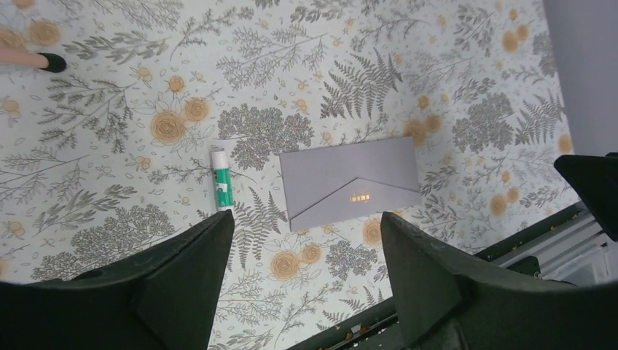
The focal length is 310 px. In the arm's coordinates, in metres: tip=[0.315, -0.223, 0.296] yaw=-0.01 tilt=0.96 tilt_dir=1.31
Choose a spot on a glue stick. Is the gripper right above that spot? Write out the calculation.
Glue stick: at (221, 189)
Going straight down, the gripper lands at: (235, 200)
Offset right in the picture ≈ -0.019 m
Offset up in the picture ≈ 0.015 m
Picture right, in the arm's axes = (cos(yaw), sin(yaw)) = (cos(-0.01), sin(-0.01)) = (1.000, -0.010)
Picture up, in the arm's axes = (-sin(yaw), cos(yaw)) = (0.010, 1.000)
Move = offset right * picture right + offset up * picture up = -0.019 * (1.000, -0.010) + 0.015 * (0.010, 1.000) = (-0.019, 0.015) m
New position = tip + move = (0.315, -0.223) + (-0.019, 0.015) = (0.296, -0.208) m
Distance to move = sqrt((-0.019)^2 + 0.015^2) = 0.024 m
Lined up (within 0.02 m)? 0.024 >= 0.02, so no
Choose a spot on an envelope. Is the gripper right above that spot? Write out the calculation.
Envelope: at (350, 179)
Going straight down, the gripper lands at: (235, 200)
Offset right in the picture ≈ 0.166 m
Offset up in the picture ≈ 0.031 m
Picture right, in the arm's axes = (cos(yaw), sin(yaw)) = (cos(-0.01), sin(-0.01)) = (1.000, -0.010)
Picture up, in the arm's axes = (-sin(yaw), cos(yaw)) = (0.010, 1.000)
Move = offset right * picture right + offset up * picture up = 0.166 * (1.000, -0.010) + 0.031 * (0.010, 1.000) = (0.166, 0.029) m
New position = tip + move = (0.315, -0.223) + (0.166, 0.029) = (0.481, -0.194) m
Distance to move = sqrt(0.166^2 + 0.029^2) = 0.169 m
Lined up (within 0.02 m)? 0.169 >= 0.02, so no
